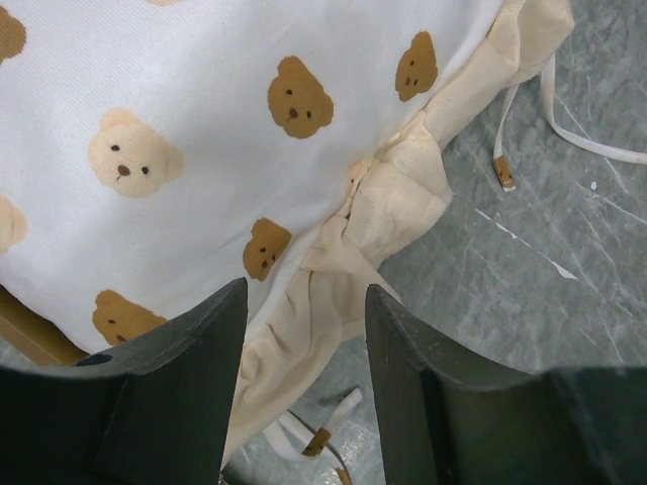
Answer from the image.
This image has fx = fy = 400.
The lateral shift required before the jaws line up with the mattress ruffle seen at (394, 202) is 2in to the right.
